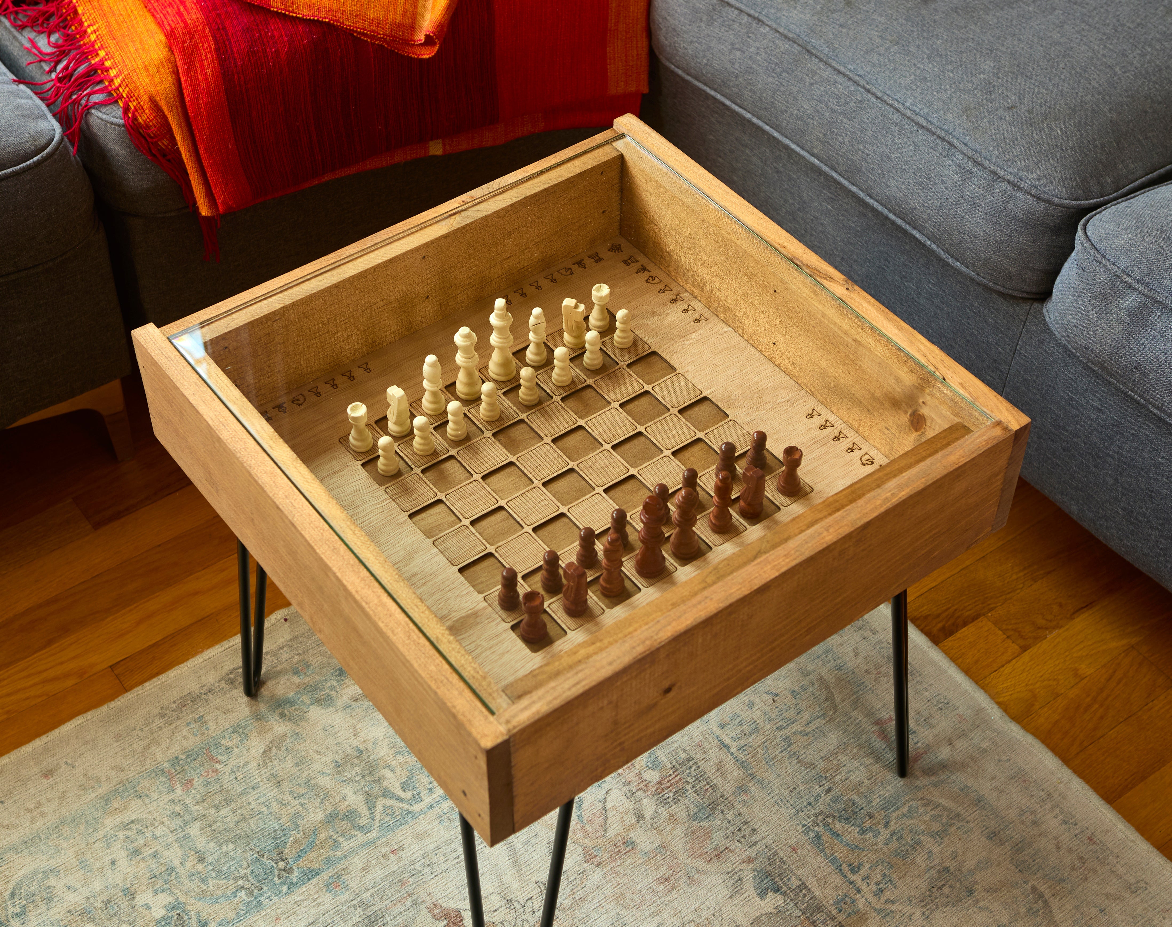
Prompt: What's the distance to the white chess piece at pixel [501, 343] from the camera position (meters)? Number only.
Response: 1.58

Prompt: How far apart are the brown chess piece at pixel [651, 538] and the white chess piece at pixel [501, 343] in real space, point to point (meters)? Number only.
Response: 0.24

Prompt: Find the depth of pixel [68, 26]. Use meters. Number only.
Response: 1.91

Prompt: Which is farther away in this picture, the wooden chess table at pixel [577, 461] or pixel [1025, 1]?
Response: pixel [1025, 1]

